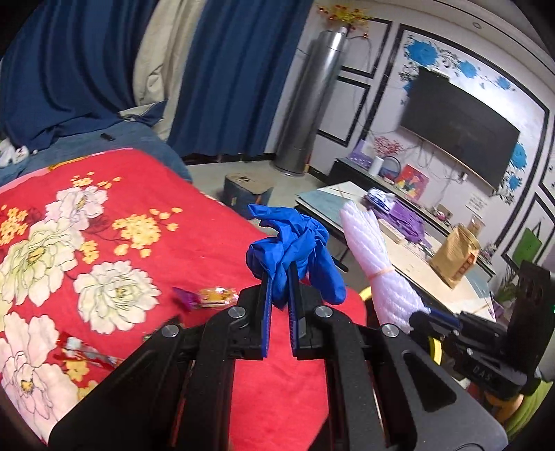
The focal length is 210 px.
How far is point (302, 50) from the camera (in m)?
1.836
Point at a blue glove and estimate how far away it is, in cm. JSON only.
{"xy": [301, 240], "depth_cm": 12.5}
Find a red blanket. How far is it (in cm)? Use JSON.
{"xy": [99, 237], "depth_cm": 24.2}
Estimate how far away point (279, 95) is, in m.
1.977
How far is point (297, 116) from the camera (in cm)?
215.1
